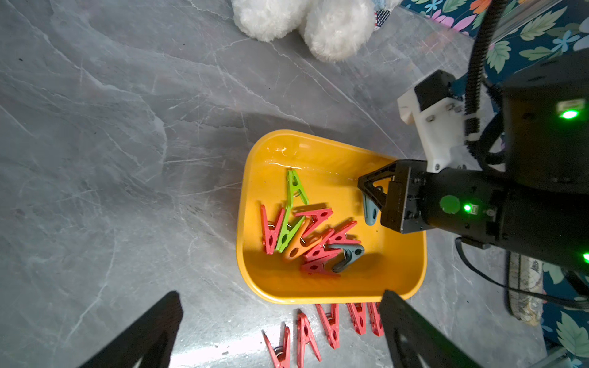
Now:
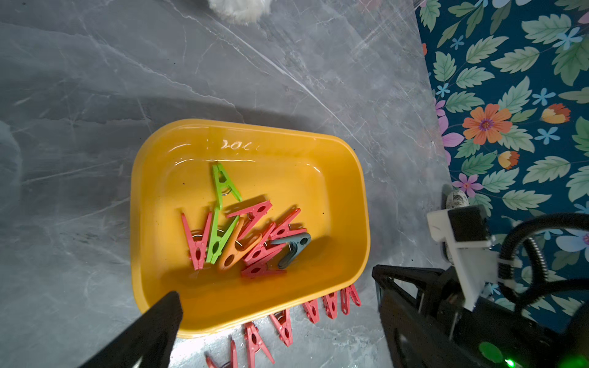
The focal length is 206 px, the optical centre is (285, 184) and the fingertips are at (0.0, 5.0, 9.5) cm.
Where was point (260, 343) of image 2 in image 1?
[310, 337]
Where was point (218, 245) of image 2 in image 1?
[286, 238]
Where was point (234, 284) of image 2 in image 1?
[295, 275]
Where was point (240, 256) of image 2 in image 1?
[303, 251]
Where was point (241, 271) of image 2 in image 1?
[302, 265]
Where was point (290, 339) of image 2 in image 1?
[337, 342]
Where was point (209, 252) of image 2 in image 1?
[279, 241]
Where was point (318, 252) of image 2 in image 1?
[369, 267]
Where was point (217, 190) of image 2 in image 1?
[290, 191]
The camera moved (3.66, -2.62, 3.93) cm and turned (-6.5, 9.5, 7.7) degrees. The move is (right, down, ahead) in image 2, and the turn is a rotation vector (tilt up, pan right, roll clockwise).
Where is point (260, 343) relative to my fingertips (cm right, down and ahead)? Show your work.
Match in image 1: (310, 337)
Lens distortion: small
Corrected for the turn = (310, 337) rotated by (6.5, -9.5, -7.7) degrees = (292, 300)
Parallax in y = 300 − 343 = -43 px
Pixels from centre = 300 − 184 = 116 px
Depth = (focal length × move down − pixels from centre × move ahead) ÷ parallax = (206 × (-2.62) − 116 × 3.93) ÷ (-43) = (-539.72 − 455.88) ÷ (-43) = -995.6 ÷ (-43) = 23.2 cm
Right of the camera ≈ -2.8 cm
Down from the camera ≈ 16.8 cm
Offset = (right, down, depth) − fingertips = (-2.8, 16.8, 23.2) − (0.0, 5.0, 9.5) = (-2.8, 11.8, 13.7) cm
Between the fingers? no
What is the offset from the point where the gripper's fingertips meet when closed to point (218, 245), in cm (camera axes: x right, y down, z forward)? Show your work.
Match in image 1: (286, 238)
Lens distortion: small
Corrected for the turn = (286, 238) rotated by (6.5, -9.5, -7.7) degrees = (258, 216)
Parallax in x = 258 − 218 = 40 px
Pixels from centre = 258 − 285 = -27 px
Depth = (focal length × move right − pixels from centre × move ahead) ÷ parallax = (206 × 3.66 − (-27) × 3.93) ÷ 40 = (753.96 − (-106.11)) ÷ 40 = 860.07 ÷ 40 = 21.5 cm
Right of the camera ≈ -6.9 cm
Down from the camera ≈ 5.9 cm
Offset = (right, down, depth) − fingertips = (-6.9, 5.9, 21.5) − (0.0, 5.0, 9.5) = (-6.9, 0.9, 12.0) cm
Between the fingers? no
